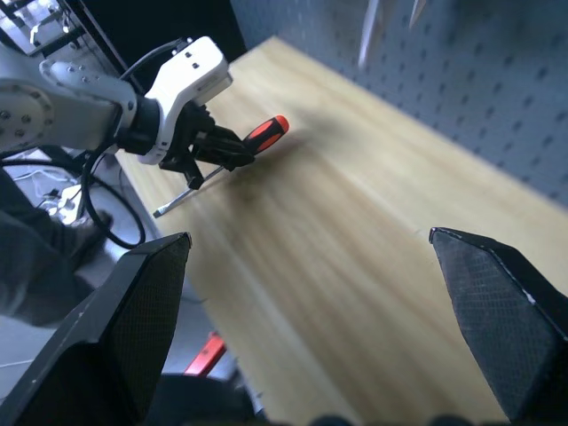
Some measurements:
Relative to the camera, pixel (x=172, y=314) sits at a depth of 9 cm.
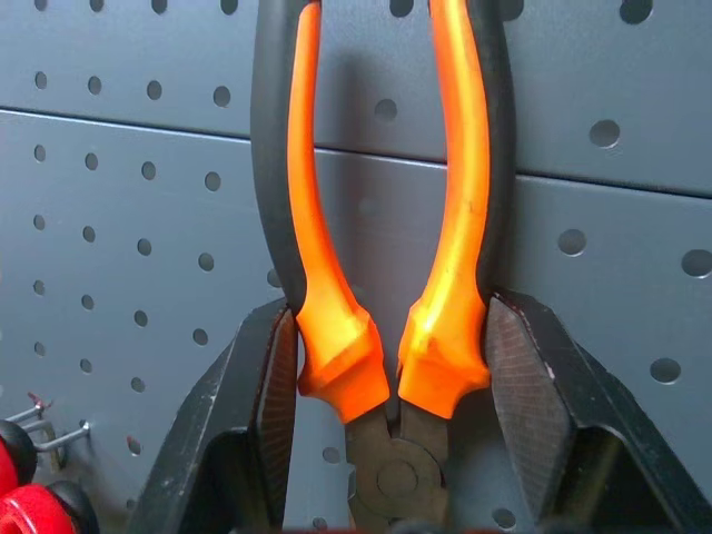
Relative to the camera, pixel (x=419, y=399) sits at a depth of 9 cm.
